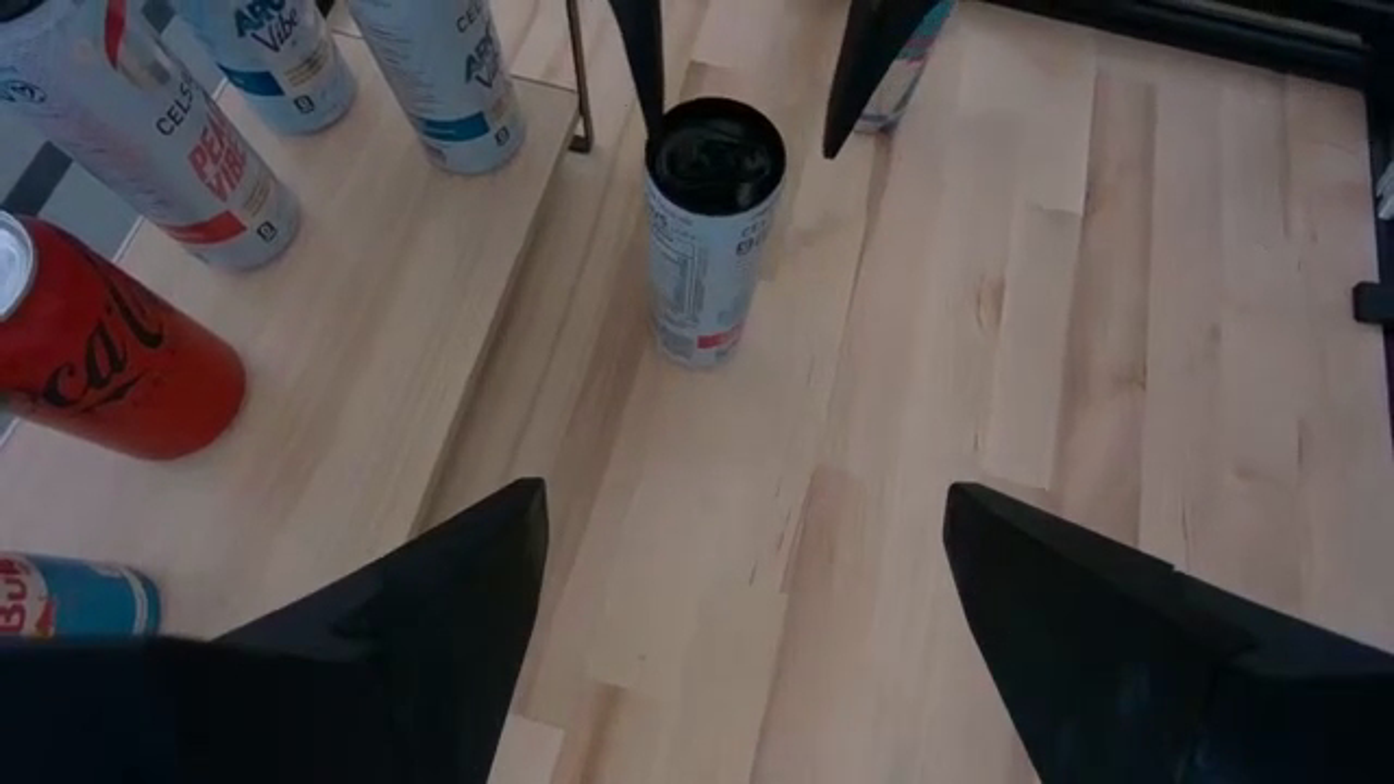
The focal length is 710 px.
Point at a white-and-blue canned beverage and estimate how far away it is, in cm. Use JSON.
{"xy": [432, 35], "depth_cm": 29.7}
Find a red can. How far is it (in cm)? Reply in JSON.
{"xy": [118, 373], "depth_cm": 26.2}
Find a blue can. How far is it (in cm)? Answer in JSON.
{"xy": [66, 597], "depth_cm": 26.0}
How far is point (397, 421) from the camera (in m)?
0.34
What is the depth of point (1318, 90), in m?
0.50
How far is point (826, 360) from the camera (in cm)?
41.5
